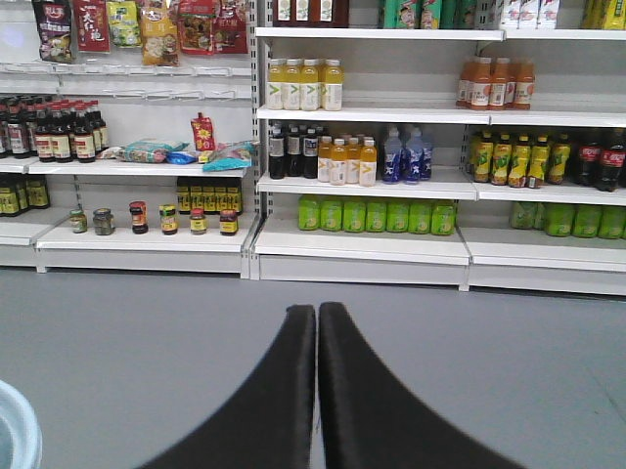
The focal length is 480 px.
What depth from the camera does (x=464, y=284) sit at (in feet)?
6.618

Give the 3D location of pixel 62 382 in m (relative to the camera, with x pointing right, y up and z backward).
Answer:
(-0.759, -0.504, -1.507)

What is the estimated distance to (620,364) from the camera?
63.04 inches

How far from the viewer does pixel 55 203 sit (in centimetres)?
244.3

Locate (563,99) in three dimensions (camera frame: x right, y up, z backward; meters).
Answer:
(1.095, 0.516, -2.099)

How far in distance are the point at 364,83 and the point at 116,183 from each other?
127.2cm

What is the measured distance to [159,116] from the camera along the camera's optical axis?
7.476 ft

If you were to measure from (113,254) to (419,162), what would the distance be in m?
1.350

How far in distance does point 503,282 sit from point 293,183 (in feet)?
3.135

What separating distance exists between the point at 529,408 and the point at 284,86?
4.483 feet

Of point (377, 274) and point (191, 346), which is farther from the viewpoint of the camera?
point (377, 274)

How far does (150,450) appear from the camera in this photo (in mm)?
1265

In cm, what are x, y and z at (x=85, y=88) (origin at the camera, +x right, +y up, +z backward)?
(-102.4, 59.9, -224.5)

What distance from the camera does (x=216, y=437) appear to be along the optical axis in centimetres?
6.6

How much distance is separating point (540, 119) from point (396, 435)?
1.992m

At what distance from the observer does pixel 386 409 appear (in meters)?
0.073

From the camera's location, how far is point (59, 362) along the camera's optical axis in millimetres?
1603

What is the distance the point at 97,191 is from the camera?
2.398 metres

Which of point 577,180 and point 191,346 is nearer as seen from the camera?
point 191,346

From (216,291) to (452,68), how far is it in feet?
4.531
